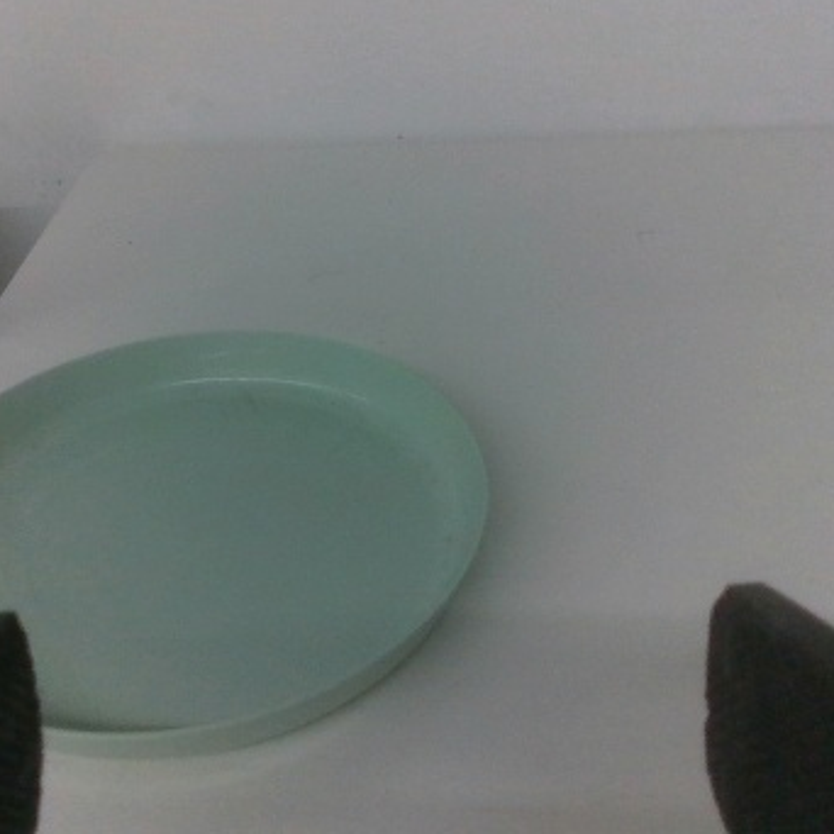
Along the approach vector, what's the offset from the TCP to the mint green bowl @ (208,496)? 9.1 inches
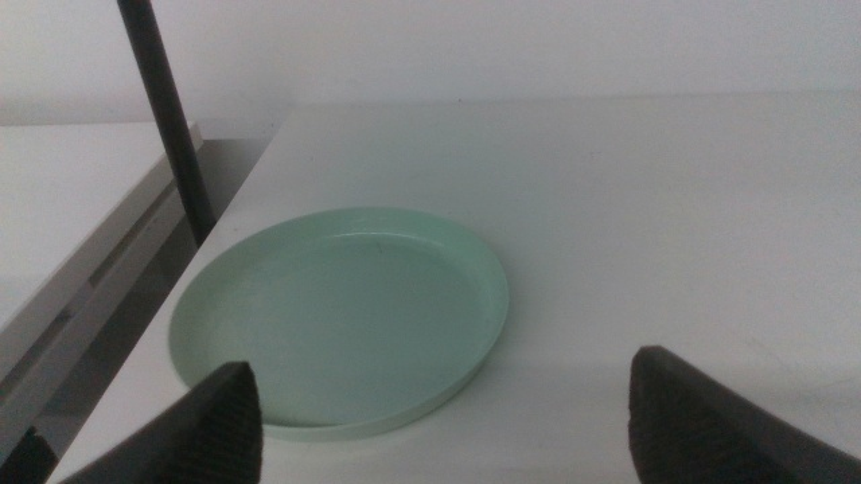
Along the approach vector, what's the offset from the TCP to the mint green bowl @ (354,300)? 9.0 inches
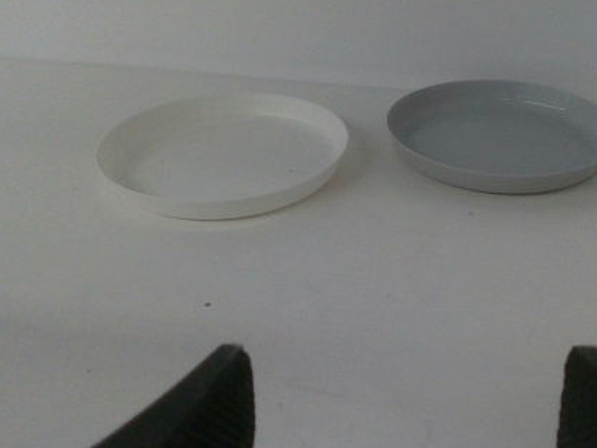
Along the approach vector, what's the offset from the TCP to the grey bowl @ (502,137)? 17.0 inches
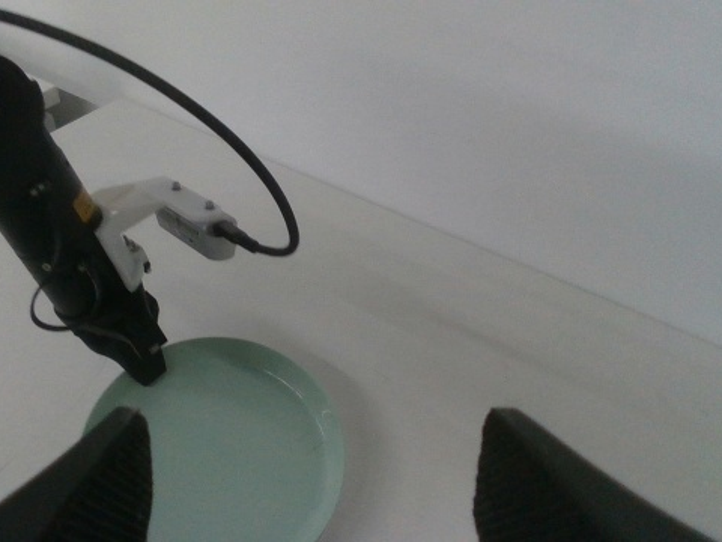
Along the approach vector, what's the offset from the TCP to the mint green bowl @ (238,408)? 14.7 inches
